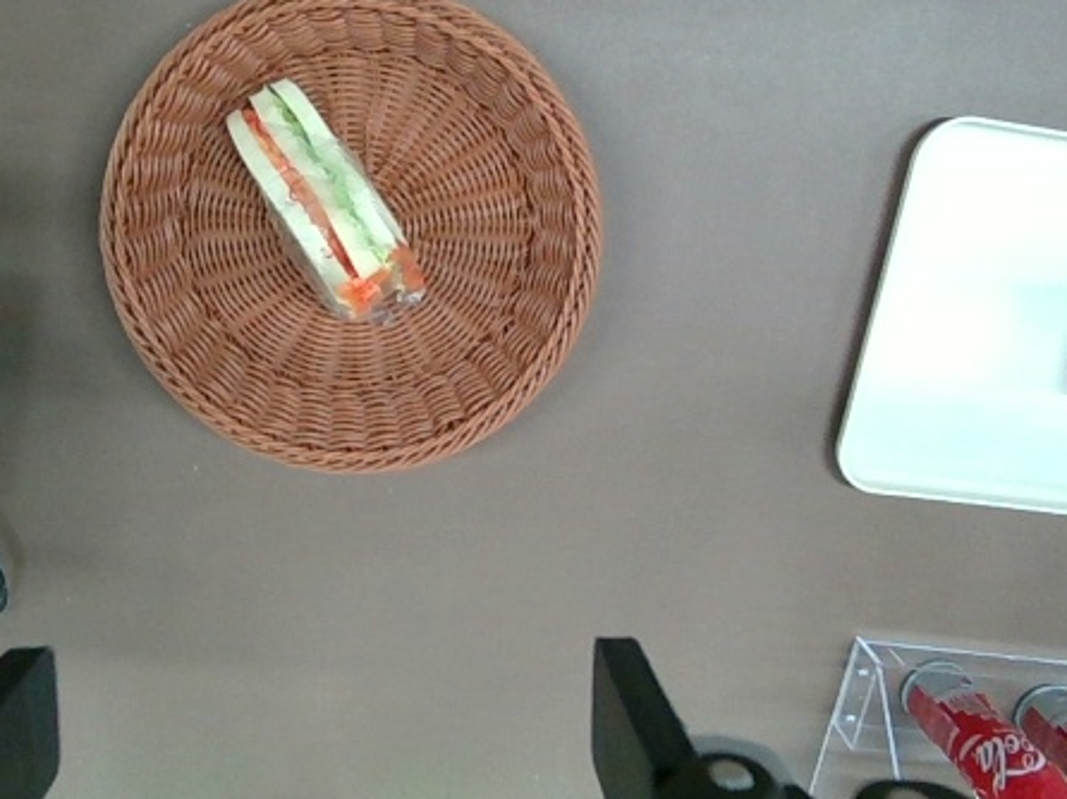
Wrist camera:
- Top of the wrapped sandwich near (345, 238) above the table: 5.1 inches
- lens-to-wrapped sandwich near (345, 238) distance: 19.0 inches
